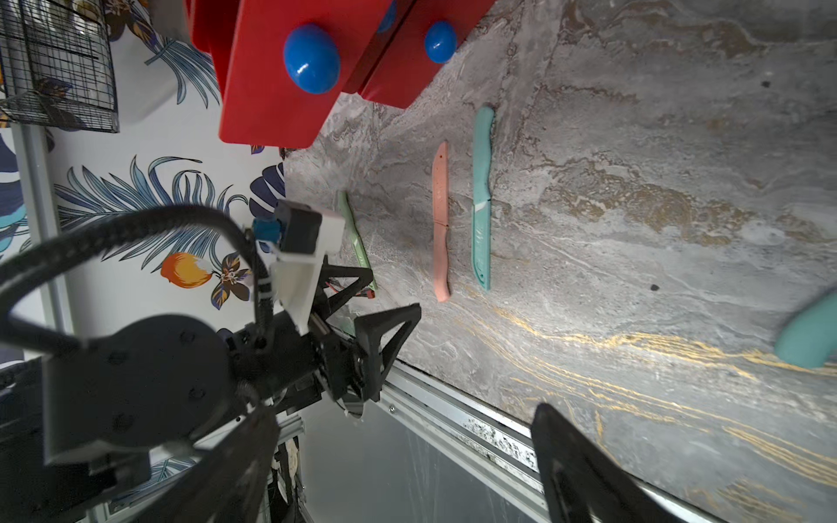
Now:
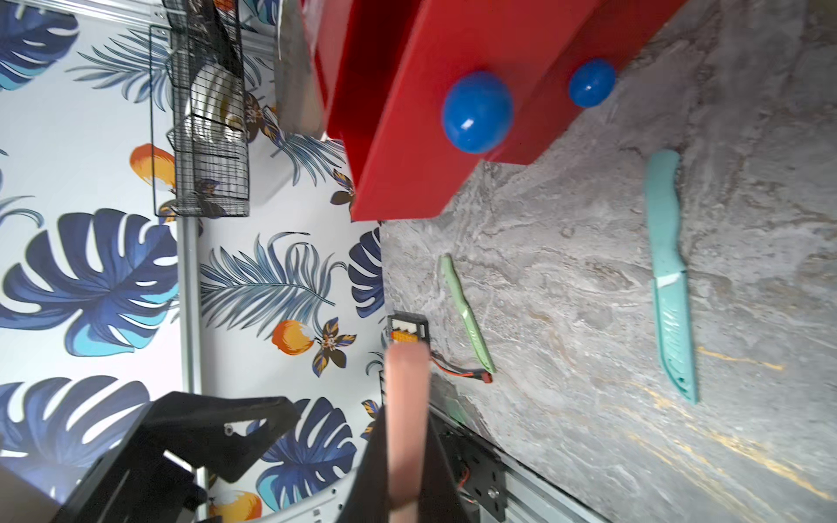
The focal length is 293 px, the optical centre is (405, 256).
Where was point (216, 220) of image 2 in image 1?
[73, 133]
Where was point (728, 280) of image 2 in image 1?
[509, 205]
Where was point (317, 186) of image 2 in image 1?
[209, 108]
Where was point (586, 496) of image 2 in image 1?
[429, 367]
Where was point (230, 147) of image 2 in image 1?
[84, 42]
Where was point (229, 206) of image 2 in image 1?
[90, 117]
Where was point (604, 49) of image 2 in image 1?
[449, 13]
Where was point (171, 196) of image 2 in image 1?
[2, 96]
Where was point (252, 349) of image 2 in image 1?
[136, 281]
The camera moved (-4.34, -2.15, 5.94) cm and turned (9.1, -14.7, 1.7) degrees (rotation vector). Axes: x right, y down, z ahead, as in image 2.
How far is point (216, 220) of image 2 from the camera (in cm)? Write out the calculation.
Match in image 1: (73, 133)
Lens distortion: small, but non-square pixels can throw off triangulation
Depth ≈ 60.4 cm
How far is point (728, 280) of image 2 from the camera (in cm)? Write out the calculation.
Match in image 1: (509, 205)
Lens distortion: small
With the camera's turn undone = (509, 205) rotated by (-9.1, 14.7, -1.7) degrees = (601, 244)
Parallax in x = 601 - 728 = -127 px
Pixels from centre = 601 - 405 = 196 px
Depth = (focal length · move right - pixels from centre · move ahead) / parallax = (293 · (-4.34) - 196 · 5.94) / (-127) = (-1271.62 - 1164.24) / (-127) = -2435.86 / (-127) = 19.2 cm
